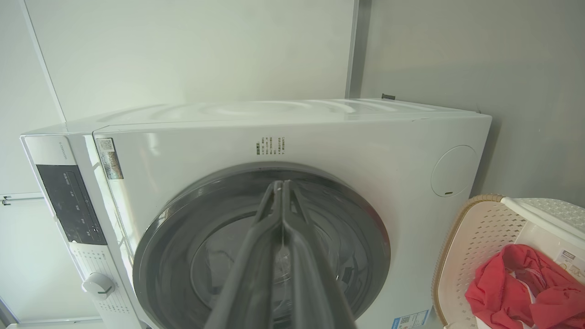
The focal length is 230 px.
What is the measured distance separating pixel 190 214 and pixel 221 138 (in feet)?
0.452

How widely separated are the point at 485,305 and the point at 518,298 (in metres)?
0.050

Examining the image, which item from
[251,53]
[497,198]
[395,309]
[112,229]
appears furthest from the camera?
[251,53]

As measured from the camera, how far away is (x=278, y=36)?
82.5 centimetres

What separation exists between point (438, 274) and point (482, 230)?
0.384ft

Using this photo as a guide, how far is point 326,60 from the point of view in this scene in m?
0.881

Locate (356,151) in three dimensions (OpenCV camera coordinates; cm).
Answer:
(11.2, -5.5, 40.0)

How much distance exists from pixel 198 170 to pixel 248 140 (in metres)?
0.098

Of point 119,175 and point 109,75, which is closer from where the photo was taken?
point 119,175

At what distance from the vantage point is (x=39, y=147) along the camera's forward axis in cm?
34.7

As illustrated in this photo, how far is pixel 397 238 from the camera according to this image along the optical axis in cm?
48.5

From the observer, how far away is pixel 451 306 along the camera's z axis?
434mm

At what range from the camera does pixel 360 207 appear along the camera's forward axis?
40.7cm

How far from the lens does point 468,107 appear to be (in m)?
0.492

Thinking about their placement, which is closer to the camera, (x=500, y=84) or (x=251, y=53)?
(x=500, y=84)

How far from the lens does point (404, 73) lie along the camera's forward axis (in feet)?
2.319

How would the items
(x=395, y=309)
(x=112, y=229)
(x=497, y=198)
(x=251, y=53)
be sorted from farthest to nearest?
(x=251, y=53) → (x=395, y=309) → (x=112, y=229) → (x=497, y=198)

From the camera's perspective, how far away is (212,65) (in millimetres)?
824

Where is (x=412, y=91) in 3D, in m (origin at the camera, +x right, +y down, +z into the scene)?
(0.359, -0.273, 0.672)

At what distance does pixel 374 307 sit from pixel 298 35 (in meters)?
0.922

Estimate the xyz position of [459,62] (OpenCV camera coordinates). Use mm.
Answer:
(384, -276, 509)

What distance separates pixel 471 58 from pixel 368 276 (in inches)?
20.63

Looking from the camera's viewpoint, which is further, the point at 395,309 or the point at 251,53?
the point at 251,53
